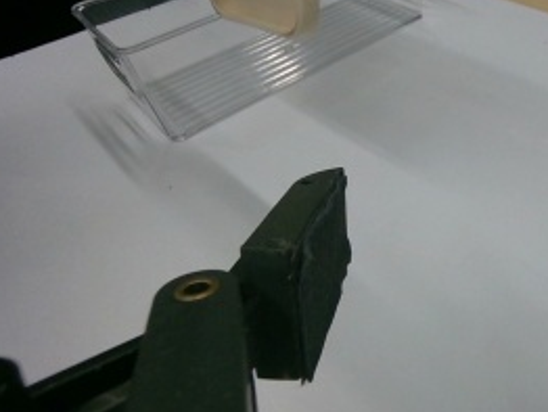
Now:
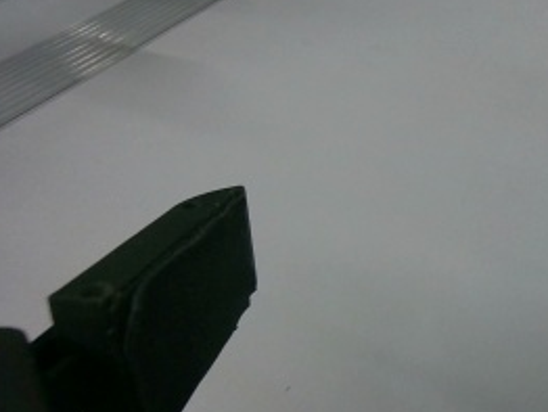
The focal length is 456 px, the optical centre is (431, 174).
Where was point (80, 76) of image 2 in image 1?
[273, 85]
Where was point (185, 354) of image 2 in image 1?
on the gripper
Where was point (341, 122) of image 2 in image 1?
[526, 204]
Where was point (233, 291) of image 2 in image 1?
on the gripper
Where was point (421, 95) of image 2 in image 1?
out of view
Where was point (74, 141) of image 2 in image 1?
[264, 157]
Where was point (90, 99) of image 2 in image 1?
[280, 113]
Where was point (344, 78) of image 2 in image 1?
[529, 148]
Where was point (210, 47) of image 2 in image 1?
[392, 78]
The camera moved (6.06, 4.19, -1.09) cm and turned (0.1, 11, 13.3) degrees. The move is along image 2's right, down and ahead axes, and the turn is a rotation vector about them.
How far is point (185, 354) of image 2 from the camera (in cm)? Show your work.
Same point in image 1: it moves with the camera, so can't triangulate
Depth ≈ 6.7 cm
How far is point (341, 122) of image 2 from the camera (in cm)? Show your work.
Same point in image 1: (526, 204)
Lens distortion: small
With the camera's turn undone = (526, 204) rotated by (-0.1, -11, -13.3) degrees = (442, 192)
Shift in x = 442 - 341 = 101 px
Pixels from centre = 442 - 431 = 11 px
Depth = (focal length × move right - pixels from centre × move ahead) / shift = (456 × 6.06 - 11 × (-1.09)) / 101 = (2763.36 - (-11.99)) / 101 = 2775.35 / 101 = 27.5 cm
